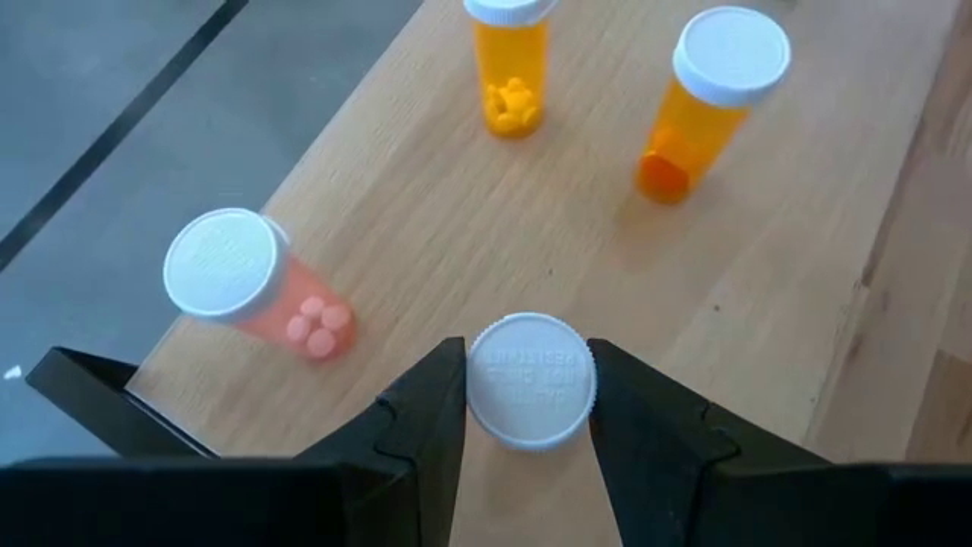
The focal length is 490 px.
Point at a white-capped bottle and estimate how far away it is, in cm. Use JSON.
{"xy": [530, 382], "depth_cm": 9.1}
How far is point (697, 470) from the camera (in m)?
0.06
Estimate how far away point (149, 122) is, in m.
1.32
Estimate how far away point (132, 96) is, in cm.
135.2
